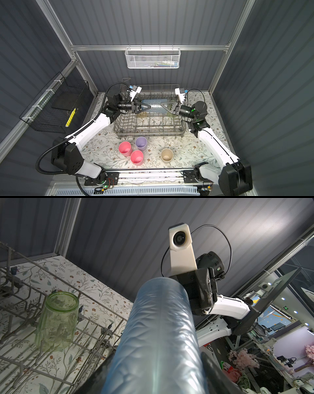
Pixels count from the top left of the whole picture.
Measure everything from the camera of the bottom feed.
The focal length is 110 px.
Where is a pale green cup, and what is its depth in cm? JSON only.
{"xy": [57, 320], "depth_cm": 24.2}
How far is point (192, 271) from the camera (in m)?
0.184
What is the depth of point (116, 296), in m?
0.664
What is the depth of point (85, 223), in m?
0.577
